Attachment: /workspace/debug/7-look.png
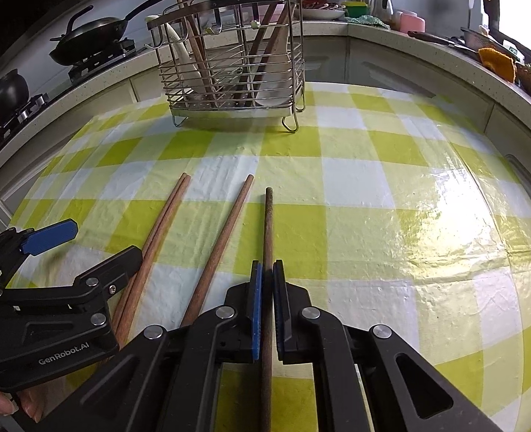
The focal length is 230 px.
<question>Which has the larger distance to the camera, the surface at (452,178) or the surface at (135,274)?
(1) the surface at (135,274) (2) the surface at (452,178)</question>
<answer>2</answer>
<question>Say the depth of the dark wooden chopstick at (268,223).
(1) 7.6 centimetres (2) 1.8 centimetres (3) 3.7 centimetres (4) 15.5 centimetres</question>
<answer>4</answer>
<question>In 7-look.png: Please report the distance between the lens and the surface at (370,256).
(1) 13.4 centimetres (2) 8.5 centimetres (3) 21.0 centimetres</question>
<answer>1</answer>
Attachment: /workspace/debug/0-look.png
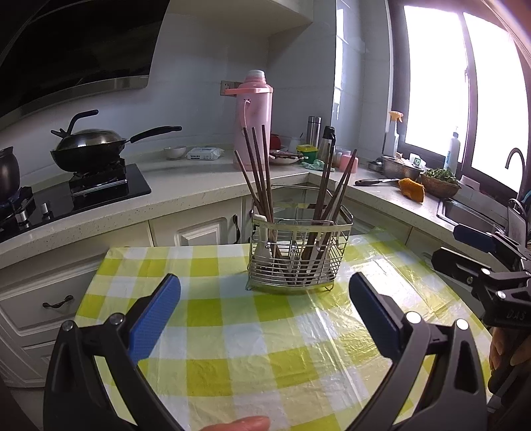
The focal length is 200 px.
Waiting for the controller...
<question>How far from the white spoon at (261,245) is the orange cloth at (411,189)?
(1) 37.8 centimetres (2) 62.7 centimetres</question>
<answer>2</answer>
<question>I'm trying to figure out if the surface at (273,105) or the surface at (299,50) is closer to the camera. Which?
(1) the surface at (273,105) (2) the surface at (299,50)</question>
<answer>2</answer>
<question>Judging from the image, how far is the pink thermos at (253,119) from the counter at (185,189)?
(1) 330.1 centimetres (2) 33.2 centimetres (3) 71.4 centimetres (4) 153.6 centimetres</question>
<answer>2</answer>
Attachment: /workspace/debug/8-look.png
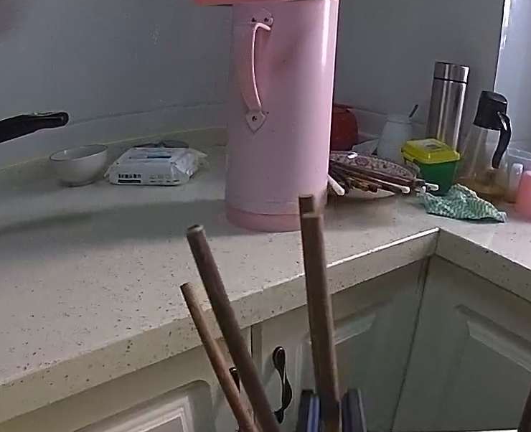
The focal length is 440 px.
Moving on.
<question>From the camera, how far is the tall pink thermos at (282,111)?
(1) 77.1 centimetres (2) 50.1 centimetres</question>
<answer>2</answer>
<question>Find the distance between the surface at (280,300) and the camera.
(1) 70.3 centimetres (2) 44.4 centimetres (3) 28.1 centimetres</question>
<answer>2</answer>
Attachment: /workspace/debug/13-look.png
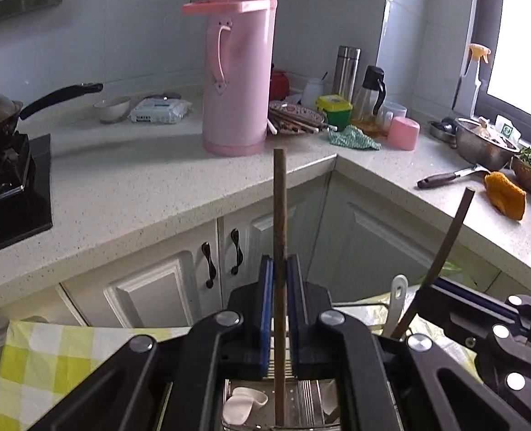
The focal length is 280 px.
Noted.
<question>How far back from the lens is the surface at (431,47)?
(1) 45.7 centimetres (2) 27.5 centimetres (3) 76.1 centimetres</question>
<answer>3</answer>
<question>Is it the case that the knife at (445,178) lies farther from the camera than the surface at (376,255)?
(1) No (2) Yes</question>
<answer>1</answer>
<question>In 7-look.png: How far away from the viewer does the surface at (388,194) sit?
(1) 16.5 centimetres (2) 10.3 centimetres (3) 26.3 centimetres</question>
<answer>1</answer>
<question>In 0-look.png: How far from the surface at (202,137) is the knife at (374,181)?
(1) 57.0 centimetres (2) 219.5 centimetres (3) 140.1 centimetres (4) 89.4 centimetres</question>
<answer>4</answer>
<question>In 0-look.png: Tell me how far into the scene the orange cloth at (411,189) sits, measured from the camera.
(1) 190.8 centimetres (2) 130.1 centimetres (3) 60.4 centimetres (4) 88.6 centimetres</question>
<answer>3</answer>
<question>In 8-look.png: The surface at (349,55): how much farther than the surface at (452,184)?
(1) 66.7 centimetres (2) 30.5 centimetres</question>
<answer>2</answer>
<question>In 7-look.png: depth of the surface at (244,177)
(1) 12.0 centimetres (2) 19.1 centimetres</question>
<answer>2</answer>
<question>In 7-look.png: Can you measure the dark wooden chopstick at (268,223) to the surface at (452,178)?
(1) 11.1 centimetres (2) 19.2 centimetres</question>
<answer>2</answer>
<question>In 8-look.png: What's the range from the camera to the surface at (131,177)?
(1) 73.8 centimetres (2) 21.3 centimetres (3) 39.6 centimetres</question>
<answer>1</answer>
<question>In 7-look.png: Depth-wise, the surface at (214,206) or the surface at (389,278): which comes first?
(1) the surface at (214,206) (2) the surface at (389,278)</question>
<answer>2</answer>
